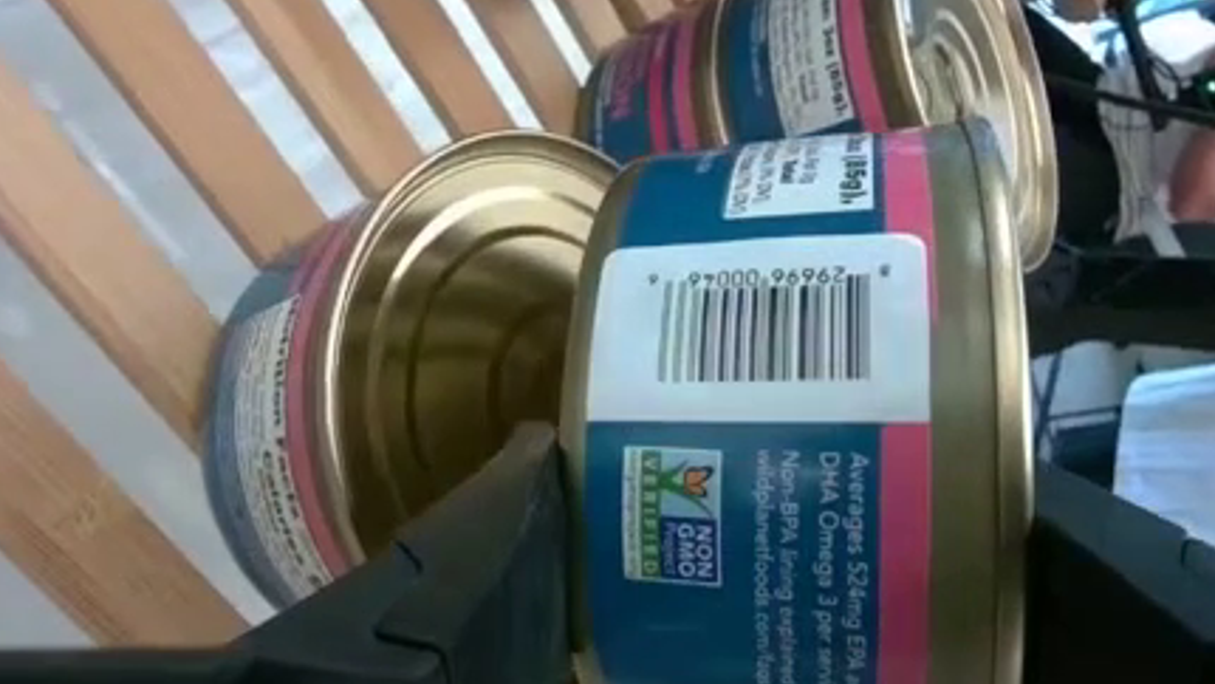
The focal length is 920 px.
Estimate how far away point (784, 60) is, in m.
0.184
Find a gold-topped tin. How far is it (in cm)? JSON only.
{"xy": [436, 317], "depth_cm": 12.8}
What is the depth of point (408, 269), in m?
0.126
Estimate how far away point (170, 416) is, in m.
0.138
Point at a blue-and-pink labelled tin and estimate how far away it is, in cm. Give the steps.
Pixel: (789, 360)
Opposite edges: (568, 485), (1031, 464)
Span in pixels = sqrt((1031 - 568)**2 + (485 - 464)**2) = 463 px
Physical span ~ 4.3 cm
Depth = focal length * physical span / span in pixels = 920 * 4.3 / 463 = 8.5 cm
